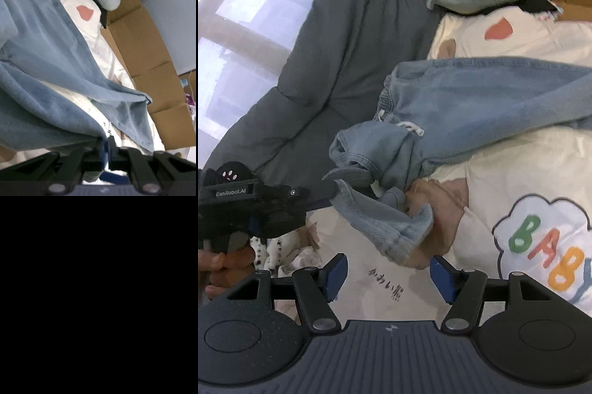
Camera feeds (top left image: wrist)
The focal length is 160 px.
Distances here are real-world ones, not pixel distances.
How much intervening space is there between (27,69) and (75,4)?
306 mm

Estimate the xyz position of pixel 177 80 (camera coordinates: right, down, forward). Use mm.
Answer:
(374, -87, 690)

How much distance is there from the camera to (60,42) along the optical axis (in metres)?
0.412

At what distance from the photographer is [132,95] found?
52.9 centimetres

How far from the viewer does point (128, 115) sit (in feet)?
1.858

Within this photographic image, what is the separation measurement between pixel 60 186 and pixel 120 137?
1.597 ft

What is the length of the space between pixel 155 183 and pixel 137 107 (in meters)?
0.559

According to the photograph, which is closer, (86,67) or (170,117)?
(86,67)

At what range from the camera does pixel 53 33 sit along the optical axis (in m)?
0.397

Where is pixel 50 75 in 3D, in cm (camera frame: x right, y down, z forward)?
(-10.5, -4.8, 34.0)

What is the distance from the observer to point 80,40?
46.5cm

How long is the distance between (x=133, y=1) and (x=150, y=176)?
77.3 centimetres

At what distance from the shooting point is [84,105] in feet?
1.446

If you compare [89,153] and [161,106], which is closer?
[89,153]

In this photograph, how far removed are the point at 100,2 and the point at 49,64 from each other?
381 millimetres

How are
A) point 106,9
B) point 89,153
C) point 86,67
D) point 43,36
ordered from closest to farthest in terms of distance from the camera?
point 89,153, point 43,36, point 86,67, point 106,9

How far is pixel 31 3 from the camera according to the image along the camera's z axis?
33.8 cm

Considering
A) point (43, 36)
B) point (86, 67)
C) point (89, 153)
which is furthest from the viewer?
point (86, 67)

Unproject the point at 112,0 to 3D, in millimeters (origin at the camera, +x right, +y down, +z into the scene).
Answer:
(56, -402, 568)

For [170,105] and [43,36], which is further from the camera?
[170,105]

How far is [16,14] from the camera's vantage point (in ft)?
0.990

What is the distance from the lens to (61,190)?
0.057 metres

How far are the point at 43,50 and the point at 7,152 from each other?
248mm
